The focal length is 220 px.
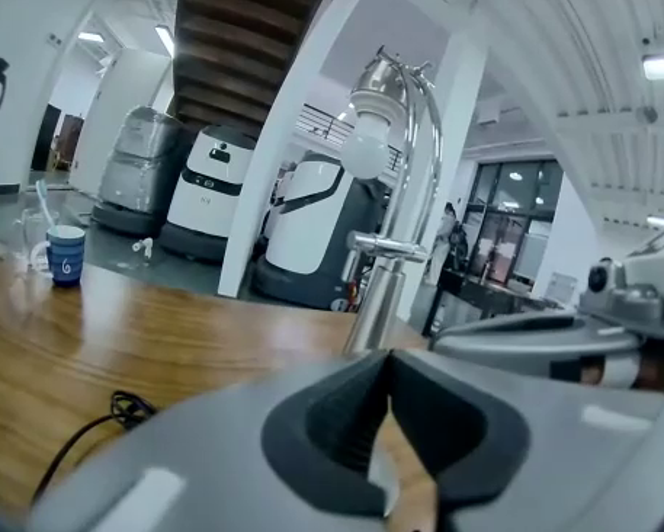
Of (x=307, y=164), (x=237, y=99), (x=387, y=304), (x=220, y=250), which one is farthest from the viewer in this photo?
(x=237, y=99)

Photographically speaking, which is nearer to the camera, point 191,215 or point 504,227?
point 191,215

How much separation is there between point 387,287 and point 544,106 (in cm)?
242.8

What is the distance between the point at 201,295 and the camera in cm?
45.6

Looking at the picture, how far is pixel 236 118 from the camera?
81.40 inches

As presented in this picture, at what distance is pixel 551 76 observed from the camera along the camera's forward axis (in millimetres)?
814

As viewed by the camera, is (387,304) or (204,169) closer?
(387,304)

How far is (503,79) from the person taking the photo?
100.3 centimetres

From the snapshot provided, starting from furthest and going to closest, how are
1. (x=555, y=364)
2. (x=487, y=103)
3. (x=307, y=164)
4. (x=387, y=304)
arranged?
(x=487, y=103), (x=307, y=164), (x=387, y=304), (x=555, y=364)

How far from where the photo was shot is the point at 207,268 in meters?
1.56

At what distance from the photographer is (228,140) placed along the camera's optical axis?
1432 mm

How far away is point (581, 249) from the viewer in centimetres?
264.4

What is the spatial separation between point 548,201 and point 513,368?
627.4 centimetres

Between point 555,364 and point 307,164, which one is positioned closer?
point 555,364

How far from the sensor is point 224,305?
1.475ft

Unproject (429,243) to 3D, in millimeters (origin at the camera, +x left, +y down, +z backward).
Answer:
(-522, -117, -1096)

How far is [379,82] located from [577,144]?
316.5cm

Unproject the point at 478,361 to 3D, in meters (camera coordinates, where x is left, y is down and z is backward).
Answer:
(-0.063, 0.045, -0.081)

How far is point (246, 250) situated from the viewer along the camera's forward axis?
124.9 centimetres

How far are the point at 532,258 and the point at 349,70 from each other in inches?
253.81

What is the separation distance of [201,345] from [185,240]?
1531 mm

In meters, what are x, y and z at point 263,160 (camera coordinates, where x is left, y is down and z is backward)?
(0.351, -0.504, -1.010)

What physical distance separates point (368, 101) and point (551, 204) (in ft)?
20.30
